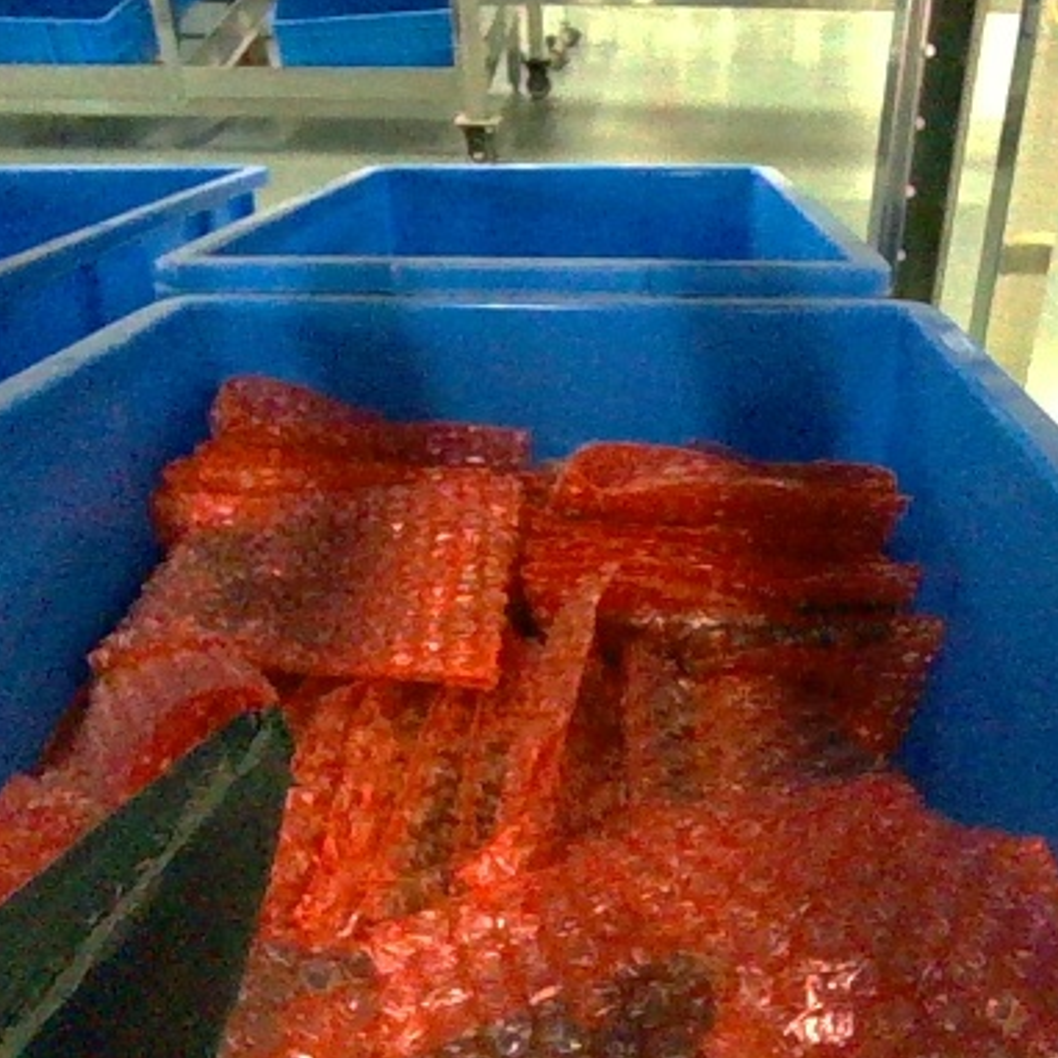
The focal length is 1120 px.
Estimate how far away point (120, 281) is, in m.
0.69
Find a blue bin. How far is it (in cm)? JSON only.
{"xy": [419, 228], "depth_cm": 95.6}
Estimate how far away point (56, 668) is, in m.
0.38
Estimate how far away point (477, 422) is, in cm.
51.6
